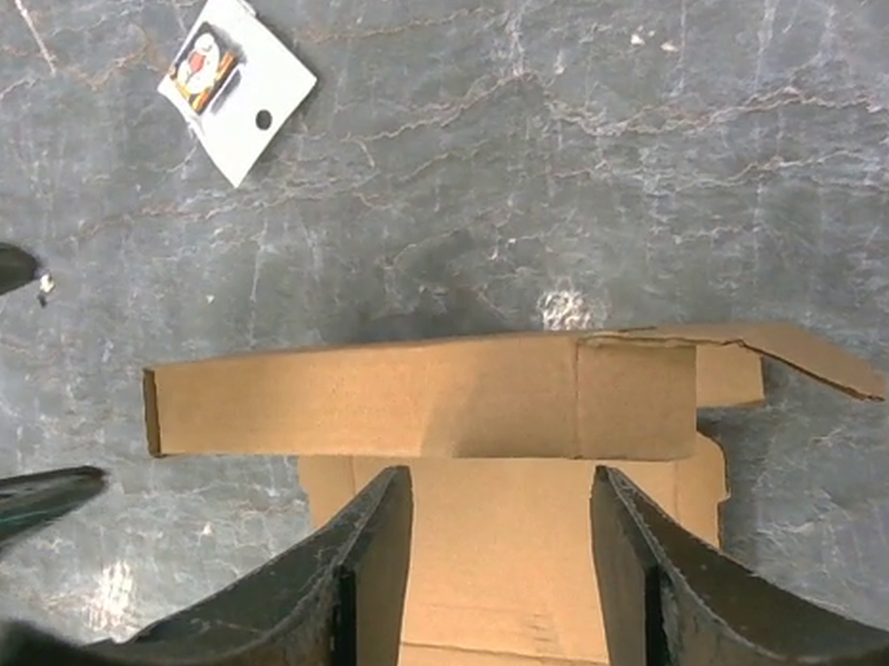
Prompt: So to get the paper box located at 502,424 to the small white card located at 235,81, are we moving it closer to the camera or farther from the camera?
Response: Farther

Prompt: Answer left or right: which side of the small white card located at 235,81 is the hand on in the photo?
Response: Right

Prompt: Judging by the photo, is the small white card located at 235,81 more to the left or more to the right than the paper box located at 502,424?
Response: Left

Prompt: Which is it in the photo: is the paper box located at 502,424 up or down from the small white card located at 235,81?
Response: Down

